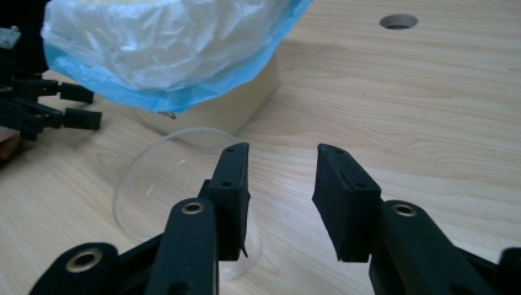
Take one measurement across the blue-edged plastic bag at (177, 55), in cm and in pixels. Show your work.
Actual size ≈ 20.0 cm
Endpoints: (46, 55), (270, 55)
Apparent size = 270 - 46 = 224 px
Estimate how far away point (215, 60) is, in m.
0.199
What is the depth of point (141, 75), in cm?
18.5
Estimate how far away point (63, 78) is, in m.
0.468
